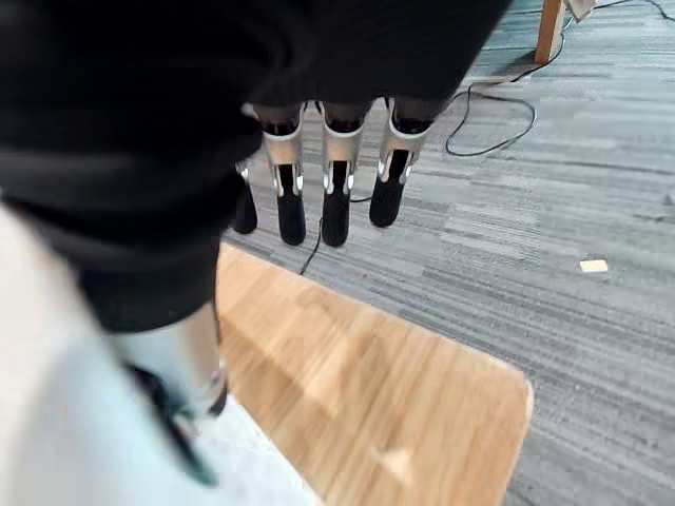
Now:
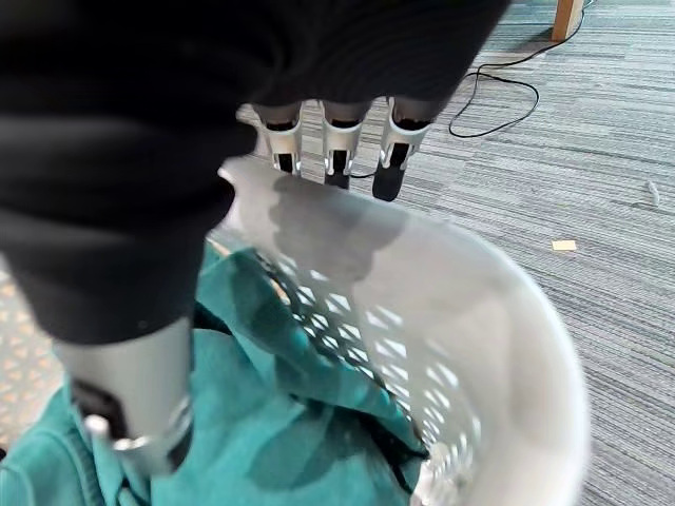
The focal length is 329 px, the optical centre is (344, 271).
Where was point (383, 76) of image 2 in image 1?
on the gripper
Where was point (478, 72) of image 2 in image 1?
on the gripper
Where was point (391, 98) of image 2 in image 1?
on the gripper
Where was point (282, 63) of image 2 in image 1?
on the gripper
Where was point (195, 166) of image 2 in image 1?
[192, 184]
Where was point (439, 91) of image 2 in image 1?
on the gripper
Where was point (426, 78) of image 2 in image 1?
on the gripper
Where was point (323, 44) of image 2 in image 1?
on the gripper
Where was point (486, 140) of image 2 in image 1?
on the gripper
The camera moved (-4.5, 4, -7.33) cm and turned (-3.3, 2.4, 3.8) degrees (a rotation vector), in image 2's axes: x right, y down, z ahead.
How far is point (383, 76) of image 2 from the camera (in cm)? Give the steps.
In image 1: it moves with the camera, so can't triangulate
Depth by eye: about 6.6 cm
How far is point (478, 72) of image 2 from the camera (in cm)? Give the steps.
In image 1: it moves with the camera, so can't triangulate
Depth by eye: about 4.8 cm
